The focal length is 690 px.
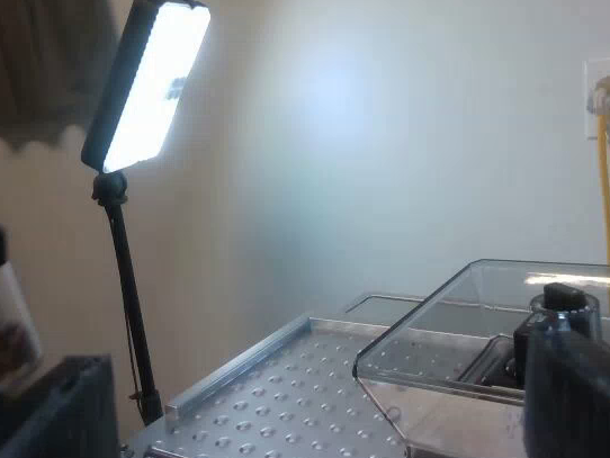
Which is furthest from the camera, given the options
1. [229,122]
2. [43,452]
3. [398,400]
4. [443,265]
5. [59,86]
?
[59,86]

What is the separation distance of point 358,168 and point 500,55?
0.330 m

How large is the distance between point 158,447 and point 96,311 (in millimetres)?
1528

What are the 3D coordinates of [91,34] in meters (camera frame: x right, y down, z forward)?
(-0.482, -0.440, 1.574)

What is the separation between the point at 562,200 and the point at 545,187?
3.4 centimetres

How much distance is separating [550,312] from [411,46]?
2.955 feet

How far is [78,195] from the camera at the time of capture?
5.721 feet

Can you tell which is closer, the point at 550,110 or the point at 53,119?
the point at 550,110

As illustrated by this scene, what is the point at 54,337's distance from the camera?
6.488ft

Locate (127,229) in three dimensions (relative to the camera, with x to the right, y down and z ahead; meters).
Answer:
(-0.440, 0.000, 1.715)

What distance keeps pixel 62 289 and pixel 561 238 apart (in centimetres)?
133.1

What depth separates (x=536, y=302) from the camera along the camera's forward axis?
1.239ft

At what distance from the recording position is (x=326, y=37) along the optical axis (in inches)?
50.09

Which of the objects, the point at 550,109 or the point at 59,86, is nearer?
the point at 550,109

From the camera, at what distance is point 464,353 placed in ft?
1.278

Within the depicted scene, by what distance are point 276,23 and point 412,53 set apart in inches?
11.54

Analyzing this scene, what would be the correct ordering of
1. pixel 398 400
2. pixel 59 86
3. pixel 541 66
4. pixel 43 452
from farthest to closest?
pixel 59 86, pixel 541 66, pixel 398 400, pixel 43 452

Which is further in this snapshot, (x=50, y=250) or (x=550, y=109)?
(x=50, y=250)

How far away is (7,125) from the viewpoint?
1826 mm

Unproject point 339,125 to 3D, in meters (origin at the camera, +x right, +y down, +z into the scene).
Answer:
(0.065, -0.196, 1.300)

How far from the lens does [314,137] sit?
4.387 ft

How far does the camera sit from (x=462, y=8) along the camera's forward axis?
112.1 cm

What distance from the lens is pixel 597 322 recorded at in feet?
1.201
